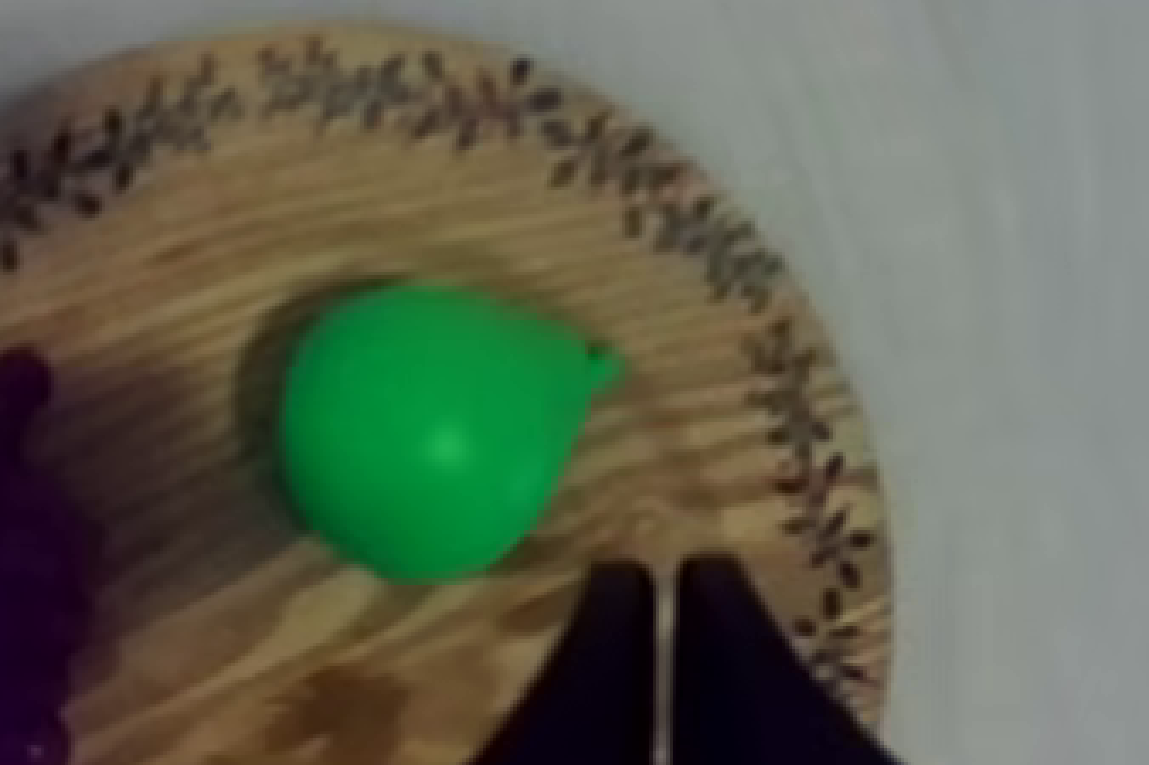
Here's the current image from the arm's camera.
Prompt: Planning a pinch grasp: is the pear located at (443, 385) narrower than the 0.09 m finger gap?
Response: yes

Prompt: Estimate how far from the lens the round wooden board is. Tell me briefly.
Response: Roughly 0.327 m from the viewpoint.

